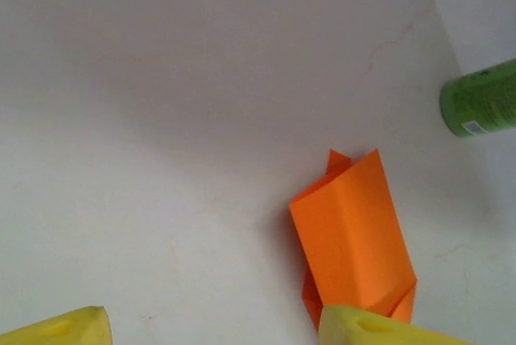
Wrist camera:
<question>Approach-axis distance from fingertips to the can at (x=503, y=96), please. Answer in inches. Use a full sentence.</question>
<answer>Looking down the gripper's axis, the fingertips are behind the can at (x=503, y=96) by 9 in.</answer>
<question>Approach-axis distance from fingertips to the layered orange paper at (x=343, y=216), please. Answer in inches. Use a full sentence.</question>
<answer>Looking down the gripper's axis, the fingertips are behind the layered orange paper at (x=343, y=216) by 6 in.</answer>
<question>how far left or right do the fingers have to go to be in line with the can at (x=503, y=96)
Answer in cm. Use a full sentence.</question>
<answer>Compared with the fingertips, the can at (x=503, y=96) sits off to the side by 21 cm right.</answer>
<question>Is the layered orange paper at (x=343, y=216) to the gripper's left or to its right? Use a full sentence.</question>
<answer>The layered orange paper at (x=343, y=216) is positioned to the gripper's right.</answer>
